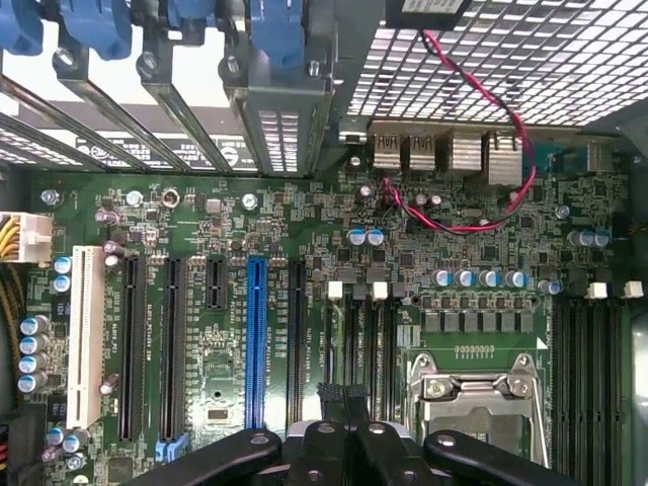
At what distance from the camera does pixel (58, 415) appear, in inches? 7.7
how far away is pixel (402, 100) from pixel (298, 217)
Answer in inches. 3.2
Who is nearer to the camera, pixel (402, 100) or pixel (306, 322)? pixel (402, 100)
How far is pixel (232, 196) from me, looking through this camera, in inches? 8.2
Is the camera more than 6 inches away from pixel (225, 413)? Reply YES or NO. YES
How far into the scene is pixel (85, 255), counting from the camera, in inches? 7.5
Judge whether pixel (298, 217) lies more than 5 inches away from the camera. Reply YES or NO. YES
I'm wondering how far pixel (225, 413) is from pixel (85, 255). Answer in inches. 4.1
